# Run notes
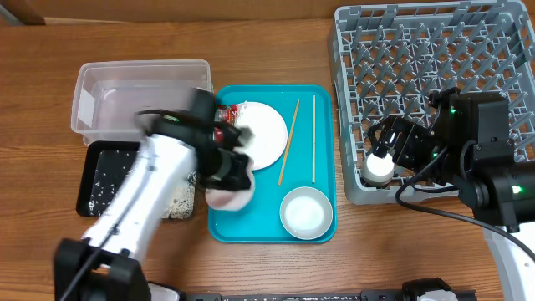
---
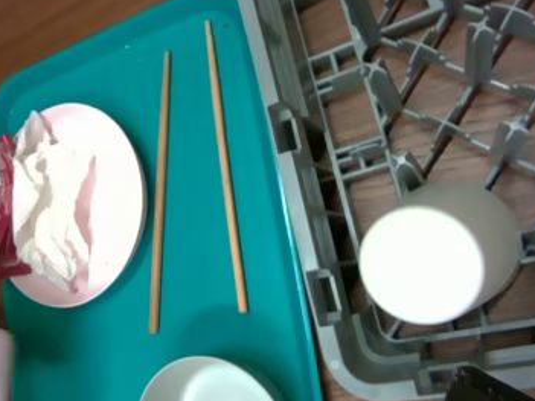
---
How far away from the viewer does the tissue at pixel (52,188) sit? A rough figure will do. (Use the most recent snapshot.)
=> About 46 centimeters
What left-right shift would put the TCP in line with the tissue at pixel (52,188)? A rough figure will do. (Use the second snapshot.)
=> Left: 14 centimeters
